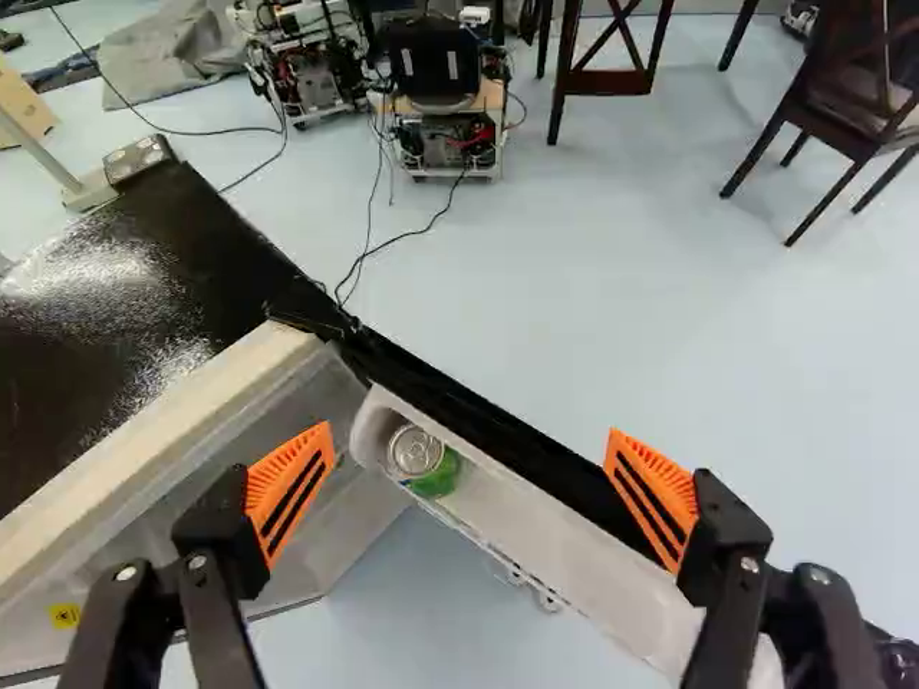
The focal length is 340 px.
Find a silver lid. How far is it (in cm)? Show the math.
Pixel: (417, 452)
Edges: (392, 439), (437, 466)
Apparent span = √((437 - 392)² + (466 - 439)²) = 52 px
Real span ≈ 5.0 cm
Distance = focal length · real span / apparent span = 340 · 5.0 / 52 = 32.7 cm
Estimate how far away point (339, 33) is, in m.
1.714
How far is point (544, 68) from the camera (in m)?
2.174
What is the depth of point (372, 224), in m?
1.580
